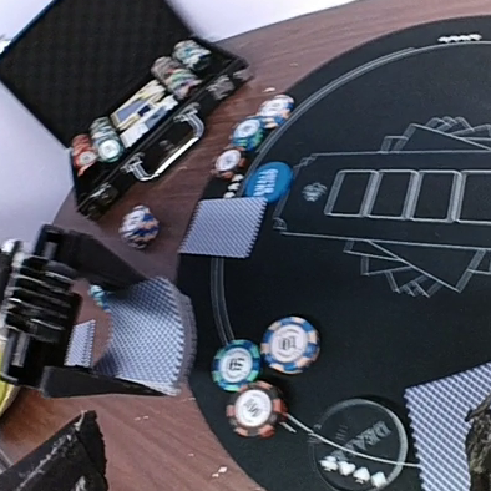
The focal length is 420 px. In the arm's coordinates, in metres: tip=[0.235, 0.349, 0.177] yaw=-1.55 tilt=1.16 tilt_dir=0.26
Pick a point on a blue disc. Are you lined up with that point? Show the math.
Blue disc: at (271, 180)
Going straight down, the gripper lands at: (424, 470)
Gap right in the image ≈ -0.096 m
Gap up in the image ≈ 0.265 m
Image right, in the arm's axes = (cos(yaw), sin(yaw)) = (cos(-1.55), sin(-1.55)) = (0.021, -1.000)
Image up, in the arm's axes = (-sin(yaw), cos(yaw)) = (1.000, 0.021)
Move = gap right · image right + gap up · image up = -0.096 · (0.021, -1.000) + 0.265 · (1.000, 0.021) = (0.263, 0.102) m
New position = tip + move = (0.235, 0.349) + (0.263, 0.102) = (0.498, 0.451) m
Length of the move = √(0.263² + 0.102²) = 0.282 m
Lined up (within 0.02 m)? 0.282 ≥ 0.02, so no
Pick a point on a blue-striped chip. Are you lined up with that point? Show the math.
Blue-striped chip: at (290, 342)
Going straight down, the gripper lands at: (424, 470)
Gap right in the image ≈ -0.077 m
Gap up in the image ≈ 0.098 m
Image right, in the arm's axes = (cos(yaw), sin(yaw)) = (cos(-1.55), sin(-1.55)) = (0.021, -1.000)
Image up, in the arm's axes = (-sin(yaw), cos(yaw)) = (1.000, 0.021)
Move = gap right · image right + gap up · image up = -0.077 · (0.021, -1.000) + 0.098 · (1.000, 0.021) = (0.096, 0.079) m
New position = tip + move = (0.235, 0.349) + (0.096, 0.079) = (0.331, 0.428) m
Length of the move = √(0.096² + 0.079²) = 0.124 m
Lined up (within 0.02 m)? 0.124 ≥ 0.02, so no
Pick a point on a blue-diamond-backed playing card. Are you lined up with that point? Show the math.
Blue-diamond-backed playing card: at (224, 226)
Going straight down, the gripper lands at: (424, 470)
Gap right in the image ≈ -0.145 m
Gap up in the image ≈ 0.228 m
Image right, in the arm's axes = (cos(yaw), sin(yaw)) = (cos(-1.55), sin(-1.55)) = (0.021, -1.000)
Image up, in the arm's axes = (-sin(yaw), cos(yaw)) = (1.000, 0.021)
Move = gap right · image right + gap up · image up = -0.145 · (0.021, -1.000) + 0.228 · (1.000, 0.021) = (0.225, 0.150) m
New position = tip + move = (0.235, 0.349) + (0.225, 0.150) = (0.460, 0.499) m
Length of the move = √(0.225² + 0.150²) = 0.270 m
Lined up (within 0.02 m)? 0.270 ≥ 0.02, so no
